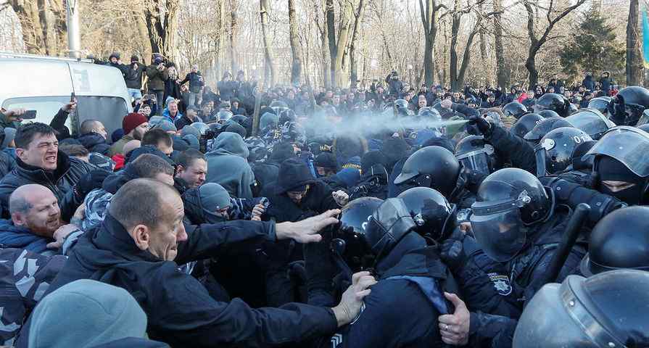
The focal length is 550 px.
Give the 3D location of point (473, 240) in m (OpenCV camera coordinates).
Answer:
(0.91, 0.41, 3.37)

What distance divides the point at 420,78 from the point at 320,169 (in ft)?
157

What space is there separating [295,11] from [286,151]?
1904 centimetres

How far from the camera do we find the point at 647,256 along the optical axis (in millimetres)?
2297

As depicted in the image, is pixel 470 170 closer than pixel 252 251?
No

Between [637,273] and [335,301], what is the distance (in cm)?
170

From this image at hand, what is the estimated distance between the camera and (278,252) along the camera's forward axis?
13.8 ft

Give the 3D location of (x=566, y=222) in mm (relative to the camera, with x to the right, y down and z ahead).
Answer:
(1374, 278, 3107)

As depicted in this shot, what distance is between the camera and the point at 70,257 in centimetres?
246

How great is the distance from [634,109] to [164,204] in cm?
663

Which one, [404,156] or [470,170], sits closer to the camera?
[470,170]

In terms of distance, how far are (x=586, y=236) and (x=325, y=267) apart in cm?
148

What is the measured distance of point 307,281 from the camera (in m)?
3.52

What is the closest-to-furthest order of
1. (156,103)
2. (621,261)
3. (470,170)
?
(621,261), (470,170), (156,103)

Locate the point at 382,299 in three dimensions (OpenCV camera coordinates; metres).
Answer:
(0.26, 0.56, 2.45)

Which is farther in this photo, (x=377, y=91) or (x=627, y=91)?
(x=377, y=91)

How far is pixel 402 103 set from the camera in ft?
46.5

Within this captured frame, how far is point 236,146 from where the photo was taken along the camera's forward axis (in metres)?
6.30

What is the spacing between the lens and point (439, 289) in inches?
98.6

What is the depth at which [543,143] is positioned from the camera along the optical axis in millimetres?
4973

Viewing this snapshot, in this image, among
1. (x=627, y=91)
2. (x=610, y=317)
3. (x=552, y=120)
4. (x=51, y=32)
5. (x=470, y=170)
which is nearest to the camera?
(x=610, y=317)

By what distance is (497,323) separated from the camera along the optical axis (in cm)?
263

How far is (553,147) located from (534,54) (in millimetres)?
22330
